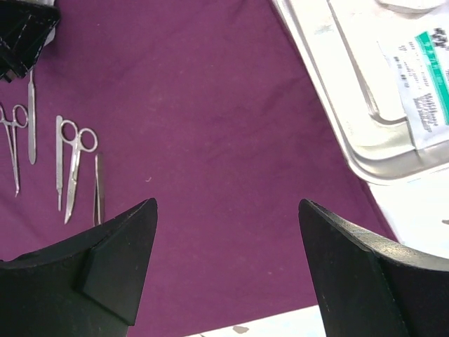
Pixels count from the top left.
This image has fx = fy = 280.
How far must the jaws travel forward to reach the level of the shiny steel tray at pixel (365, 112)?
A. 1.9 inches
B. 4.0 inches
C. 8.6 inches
B
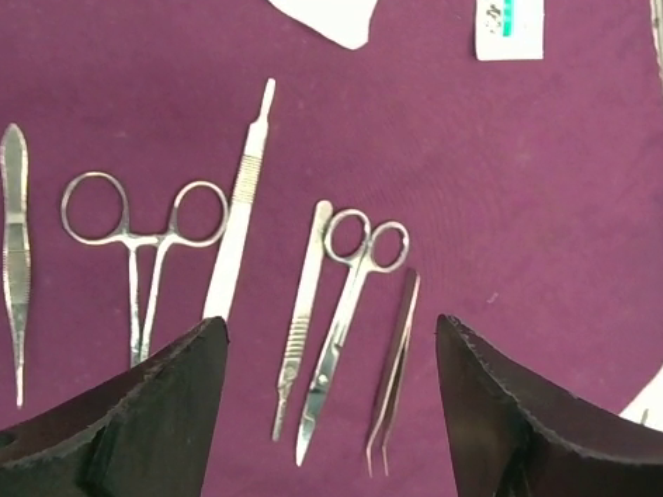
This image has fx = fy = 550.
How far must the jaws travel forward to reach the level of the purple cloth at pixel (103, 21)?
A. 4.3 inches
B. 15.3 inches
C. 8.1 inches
A
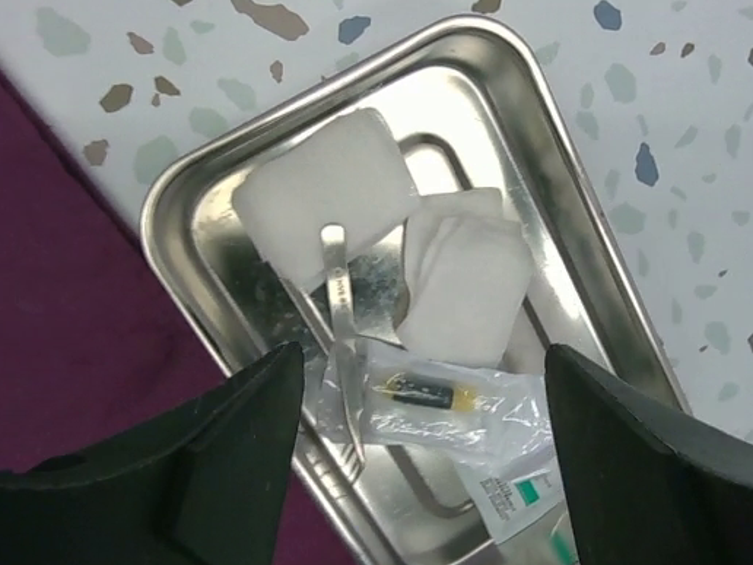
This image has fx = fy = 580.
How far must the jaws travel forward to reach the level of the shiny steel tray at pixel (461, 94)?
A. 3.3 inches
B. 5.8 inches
B
